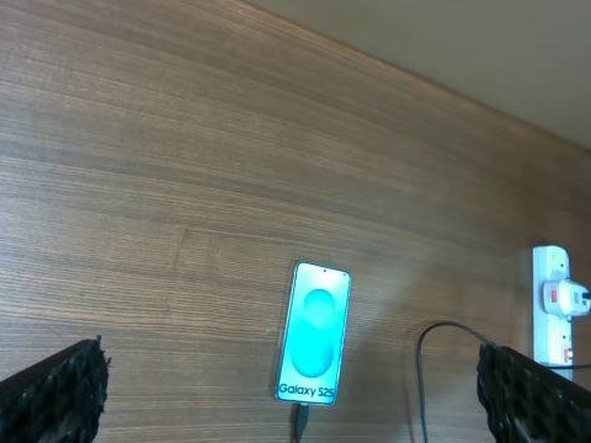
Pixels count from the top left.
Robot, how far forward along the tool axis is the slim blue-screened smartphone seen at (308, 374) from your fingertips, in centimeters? about 23.8 centimeters
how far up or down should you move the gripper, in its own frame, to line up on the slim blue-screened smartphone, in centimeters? 25.9 centimeters down
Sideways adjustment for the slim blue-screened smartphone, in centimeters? 0.9 centimeters to the right
